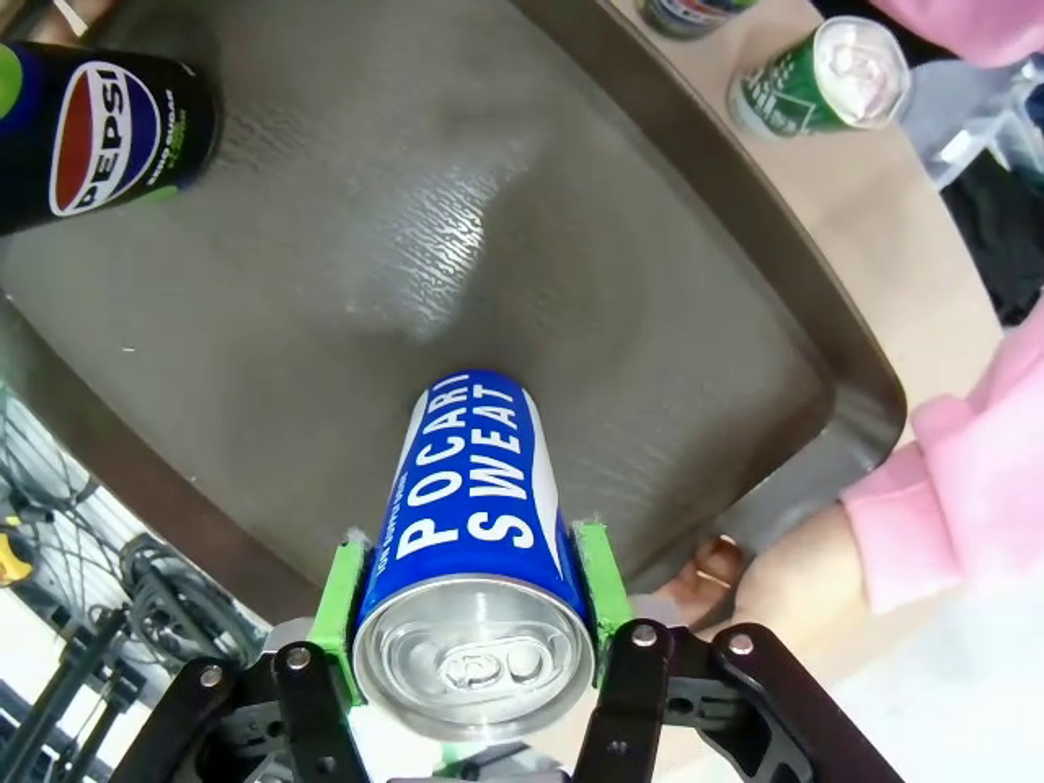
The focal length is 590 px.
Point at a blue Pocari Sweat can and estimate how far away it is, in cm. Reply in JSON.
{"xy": [473, 640], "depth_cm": 10.8}
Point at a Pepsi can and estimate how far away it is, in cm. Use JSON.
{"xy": [103, 129], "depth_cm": 12.5}
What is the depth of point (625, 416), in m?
0.25
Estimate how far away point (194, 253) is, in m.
0.21
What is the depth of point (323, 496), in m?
0.27
